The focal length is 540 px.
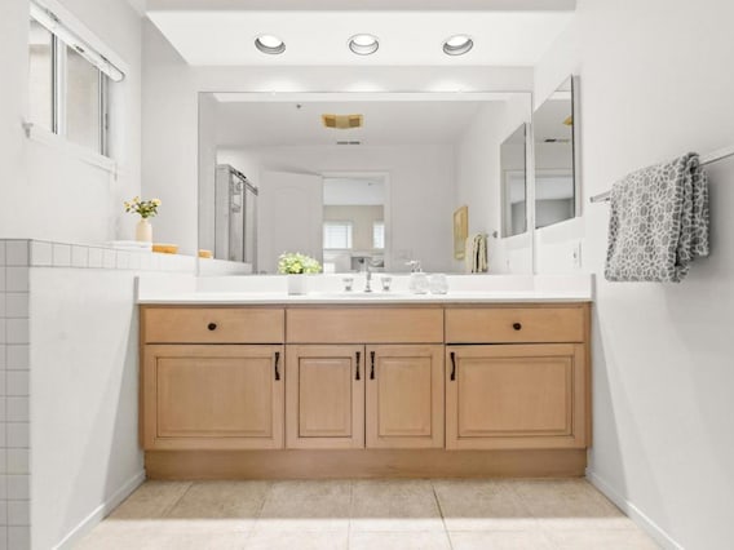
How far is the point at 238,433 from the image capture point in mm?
2236

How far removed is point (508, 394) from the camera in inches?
88.4

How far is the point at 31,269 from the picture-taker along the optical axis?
5.09 feet

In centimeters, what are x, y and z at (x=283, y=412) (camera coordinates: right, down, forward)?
(-35, 58, 224)

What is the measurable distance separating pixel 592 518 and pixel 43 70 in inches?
108

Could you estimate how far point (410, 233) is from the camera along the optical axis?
2.82 m

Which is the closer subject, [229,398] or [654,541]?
[654,541]

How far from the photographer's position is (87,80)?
8.07ft

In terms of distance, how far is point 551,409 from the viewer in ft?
7.39

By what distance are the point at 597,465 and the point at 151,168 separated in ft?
8.39

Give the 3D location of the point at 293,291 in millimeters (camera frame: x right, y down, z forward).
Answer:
(-352, 78, 2581)

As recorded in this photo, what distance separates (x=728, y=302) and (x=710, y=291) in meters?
0.08

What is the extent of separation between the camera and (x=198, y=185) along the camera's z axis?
2.83m

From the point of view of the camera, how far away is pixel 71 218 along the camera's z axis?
7.15 ft

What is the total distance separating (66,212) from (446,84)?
193 centimetres

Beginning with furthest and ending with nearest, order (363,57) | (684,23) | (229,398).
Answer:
(363,57), (229,398), (684,23)

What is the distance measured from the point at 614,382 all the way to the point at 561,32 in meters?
1.63

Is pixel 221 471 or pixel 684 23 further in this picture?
pixel 221 471

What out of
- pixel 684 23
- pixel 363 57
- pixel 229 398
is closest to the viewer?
pixel 684 23

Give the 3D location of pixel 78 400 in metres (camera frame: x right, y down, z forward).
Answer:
(-0.97, 0.42, 1.80)

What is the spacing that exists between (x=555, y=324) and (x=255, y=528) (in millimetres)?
1428

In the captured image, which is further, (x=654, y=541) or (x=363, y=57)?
(x=363, y=57)

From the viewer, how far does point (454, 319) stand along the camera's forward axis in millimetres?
2265
